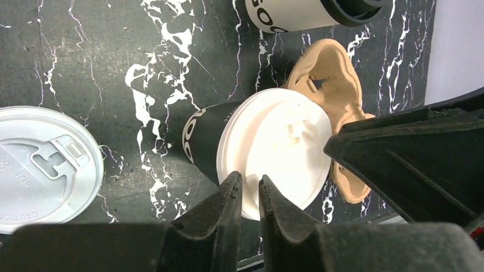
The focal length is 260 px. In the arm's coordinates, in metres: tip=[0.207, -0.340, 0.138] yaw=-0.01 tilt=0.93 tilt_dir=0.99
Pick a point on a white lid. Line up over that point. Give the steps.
White lid: at (50, 157)
Going straight down, the gripper lands at: (217, 168)
Error right in the picture: about -0.093 m
Error up in the picture: about 0.006 m
Picture right, in the arm's axes = (cos(yaw), sin(yaw)) = (cos(-0.01), sin(-0.01)) = (1.000, -0.010)
Picture up, in the arm's axes = (-sin(yaw), cos(yaw)) = (0.010, 1.000)
Move = error right * picture right + error up * picture up = -0.093 * (1.000, -0.010) + 0.006 * (0.010, 1.000) = (-0.093, 0.007) m
Target = tip + move = (0.207, -0.340) + (-0.093, 0.007) = (0.114, -0.333) m
Length of the move = sqrt((-0.093)^2 + 0.007^2) = 0.093 m
Lined up already (within 0.02 m)? 0.093 >= 0.02, so no
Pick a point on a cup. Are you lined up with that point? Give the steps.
Cup: at (276, 15)
Going straight down, the gripper lands at: (217, 168)
Error right in the picture: about 0.084 m
Error up in the picture: about 0.125 m
Picture right, in the arm's axes = (cos(yaw), sin(yaw)) = (cos(-0.01), sin(-0.01)) = (1.000, -0.010)
Picture up, in the arm's axes = (-sin(yaw), cos(yaw)) = (0.010, 1.000)
Move = error right * picture right + error up * picture up = 0.084 * (1.000, -0.010) + 0.125 * (0.010, 1.000) = (0.085, 0.124) m
Target = tip + move = (0.207, -0.340) + (0.085, 0.124) = (0.292, -0.216) m
Length of the move = sqrt(0.085^2 + 0.124^2) = 0.150 m
Lined up (within 0.02 m)? 0.150 >= 0.02, so no
